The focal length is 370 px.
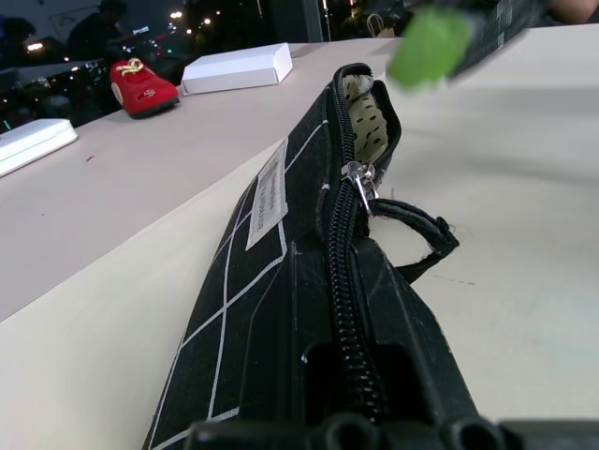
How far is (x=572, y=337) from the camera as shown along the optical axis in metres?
0.147

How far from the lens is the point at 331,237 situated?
0.267ft

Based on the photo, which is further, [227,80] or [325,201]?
[227,80]

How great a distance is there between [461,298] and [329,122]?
102mm

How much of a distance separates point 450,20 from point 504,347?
131 millimetres

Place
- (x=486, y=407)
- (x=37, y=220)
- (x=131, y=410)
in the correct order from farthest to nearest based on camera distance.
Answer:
(x=37, y=220), (x=131, y=410), (x=486, y=407)

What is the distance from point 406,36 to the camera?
14.5 cm

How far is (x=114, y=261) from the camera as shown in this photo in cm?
25.9

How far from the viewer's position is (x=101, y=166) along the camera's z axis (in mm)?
439

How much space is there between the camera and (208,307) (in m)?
0.160

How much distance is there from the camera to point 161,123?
0.540 meters

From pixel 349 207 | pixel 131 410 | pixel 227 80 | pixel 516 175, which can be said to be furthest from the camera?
pixel 227 80

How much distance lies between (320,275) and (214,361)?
7.3cm

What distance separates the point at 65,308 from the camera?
22.6cm

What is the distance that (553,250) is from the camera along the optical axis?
0.185 meters

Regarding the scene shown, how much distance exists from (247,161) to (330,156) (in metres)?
0.240

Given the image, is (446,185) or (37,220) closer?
(446,185)

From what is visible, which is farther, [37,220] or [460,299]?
[37,220]

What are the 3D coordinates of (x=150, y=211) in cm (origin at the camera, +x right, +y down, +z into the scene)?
(-12.8, -1.0, 31.2)

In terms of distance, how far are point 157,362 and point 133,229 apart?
148 mm

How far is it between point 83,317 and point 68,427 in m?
0.073

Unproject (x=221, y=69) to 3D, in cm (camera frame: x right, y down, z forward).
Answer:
(-13.5, -25.6, 61.9)

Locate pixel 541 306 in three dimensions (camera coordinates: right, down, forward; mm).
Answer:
(105, 37, 161)
